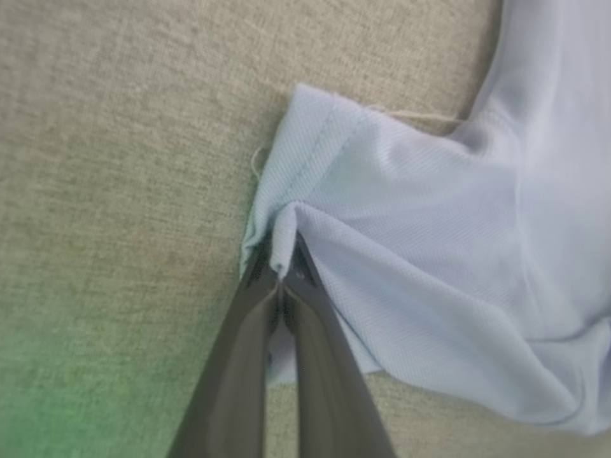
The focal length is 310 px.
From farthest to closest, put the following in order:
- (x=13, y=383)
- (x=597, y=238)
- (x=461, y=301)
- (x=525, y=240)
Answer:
1. (x=597, y=238)
2. (x=525, y=240)
3. (x=461, y=301)
4. (x=13, y=383)

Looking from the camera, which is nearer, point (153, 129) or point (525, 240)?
point (153, 129)

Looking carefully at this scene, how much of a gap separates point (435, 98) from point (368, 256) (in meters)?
0.056

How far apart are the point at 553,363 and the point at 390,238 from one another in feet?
0.352

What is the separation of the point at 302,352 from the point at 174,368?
0.037 metres

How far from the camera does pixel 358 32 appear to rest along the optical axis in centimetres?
8.7

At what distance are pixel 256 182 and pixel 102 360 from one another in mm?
59

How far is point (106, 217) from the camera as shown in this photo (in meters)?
0.065

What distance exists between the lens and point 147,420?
0.079 m

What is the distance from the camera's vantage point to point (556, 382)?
139mm

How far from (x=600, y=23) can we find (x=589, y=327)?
0.441 feet

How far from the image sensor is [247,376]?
0.062 meters

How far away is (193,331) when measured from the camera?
0.080m

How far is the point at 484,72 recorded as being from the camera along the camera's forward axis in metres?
0.111

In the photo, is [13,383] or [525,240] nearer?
[13,383]

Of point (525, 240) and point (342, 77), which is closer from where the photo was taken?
point (342, 77)

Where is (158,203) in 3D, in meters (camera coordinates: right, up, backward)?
(-0.035, 0.006, -0.070)

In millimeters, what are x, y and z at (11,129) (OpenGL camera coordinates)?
(-60, 20, -55)

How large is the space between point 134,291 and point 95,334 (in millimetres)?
14

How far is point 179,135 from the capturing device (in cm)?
7.0

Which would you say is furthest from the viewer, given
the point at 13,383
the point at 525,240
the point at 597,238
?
the point at 597,238

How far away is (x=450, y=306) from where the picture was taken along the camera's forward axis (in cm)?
10.8

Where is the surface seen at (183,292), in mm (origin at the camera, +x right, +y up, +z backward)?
(-31, -16, -76)
